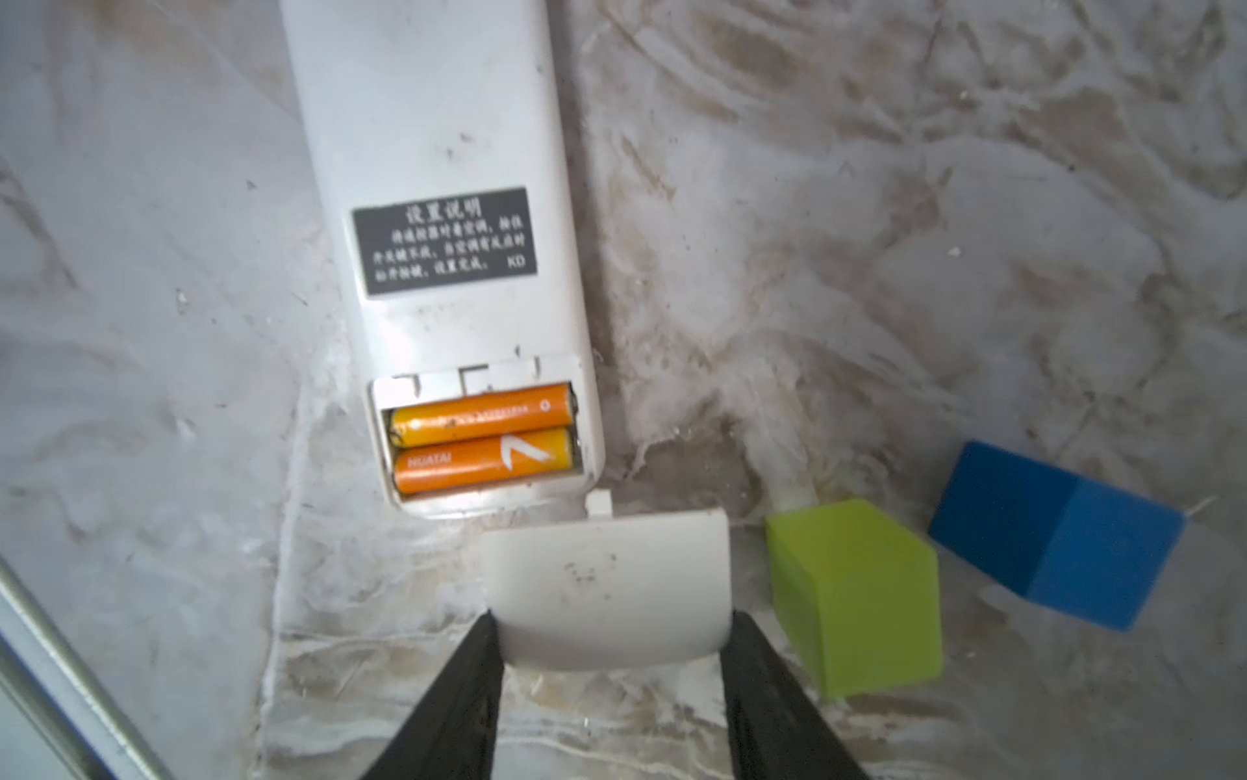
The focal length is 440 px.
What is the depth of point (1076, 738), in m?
0.144
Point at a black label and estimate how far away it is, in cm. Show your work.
Position in the image: (456, 239)
Edge pixels: (360, 252), (530, 230)
Apparent size = sqrt((530 - 360)^2 + (252 - 230)^2) = 171 px
Physical size ≈ 3.6 cm
Distance from the camera = focal length * physical size / apparent size = 440 * 3.6 / 171 = 9.3 cm
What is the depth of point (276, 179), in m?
0.108
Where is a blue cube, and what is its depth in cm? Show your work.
Position in the image: (1075, 543)
Edge pixels: (1030, 600), (1075, 474)
Apparent size = sqrt((1075 - 1030)^2 + (600 - 474)^2) = 134 px
Physical size ≈ 2.9 cm
Distance from the camera = focal length * physical size / apparent size = 440 * 2.9 / 134 = 9.5 cm
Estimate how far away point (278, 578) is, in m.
0.123
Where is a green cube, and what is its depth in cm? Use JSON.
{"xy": [855, 578], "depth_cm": 9.8}
